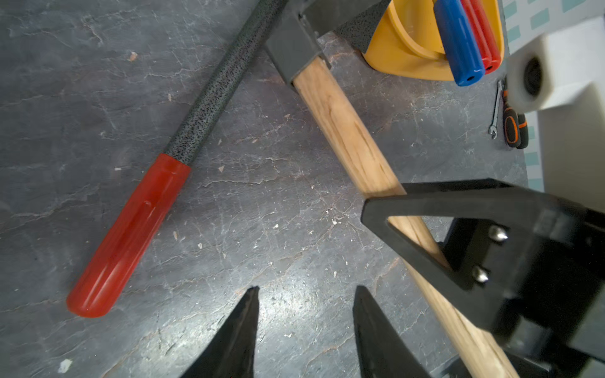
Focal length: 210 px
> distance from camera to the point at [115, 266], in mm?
145 millimeters
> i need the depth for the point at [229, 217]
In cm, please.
20.1 centimeters
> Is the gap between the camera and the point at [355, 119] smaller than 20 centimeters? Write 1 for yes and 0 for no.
1
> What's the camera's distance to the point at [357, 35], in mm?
251 millimeters
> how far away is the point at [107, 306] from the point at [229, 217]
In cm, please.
9.8 centimeters
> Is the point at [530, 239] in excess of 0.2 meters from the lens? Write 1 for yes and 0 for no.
0
